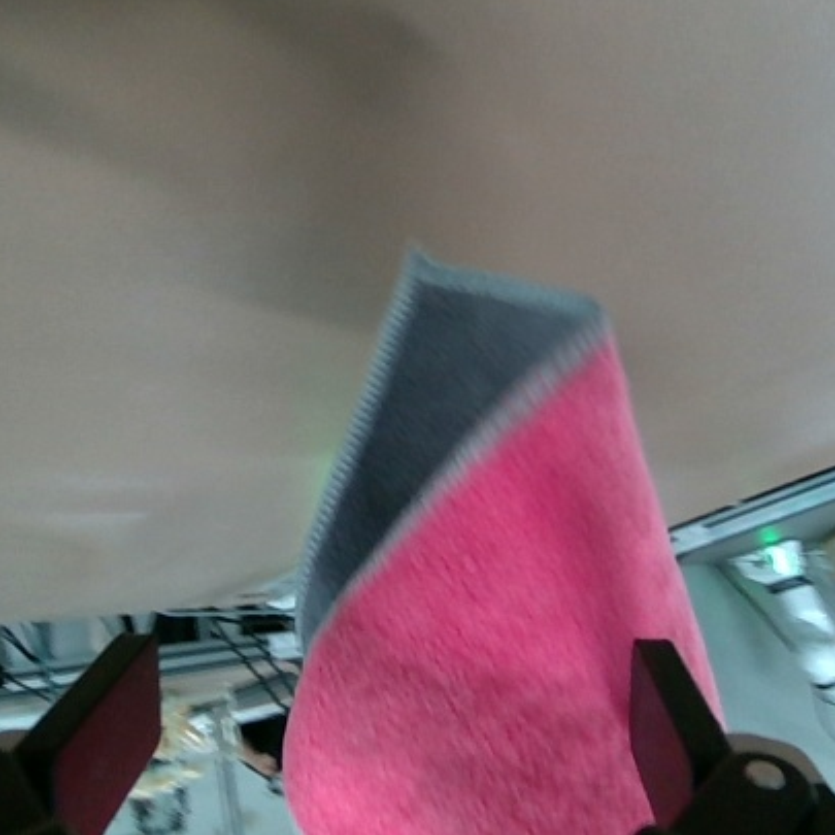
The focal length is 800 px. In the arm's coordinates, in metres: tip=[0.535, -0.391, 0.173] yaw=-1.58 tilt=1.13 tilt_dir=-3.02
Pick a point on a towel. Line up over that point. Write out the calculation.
Towel: at (495, 673)
Where the gripper would land: (249, 24)
Gap right in the image ≈ 0.019 m
Gap up in the image ≈ -0.019 m
Image right, in the arm's axes = (cos(yaw), sin(yaw)) = (cos(-1.58), sin(-1.58)) = (-0.009, -1.000)
Image up, in the arm's axes = (-sin(yaw), cos(yaw)) = (1.000, -0.009)
Move = gap right × image right + gap up × image up = 0.019 × (-0.009, -1.000) + (-0.019) × (1.000, -0.009) = (-0.019, -0.019) m
New position = tip + move = (0.535, -0.391) + (-0.019, -0.019) = (0.516, -0.410) m
Distance to move = √((-0.019)² + (-0.019)²) = 0.027 m
Lined up to begin with (within 0.02 m)? 0.027 ≥ 0.02, so no
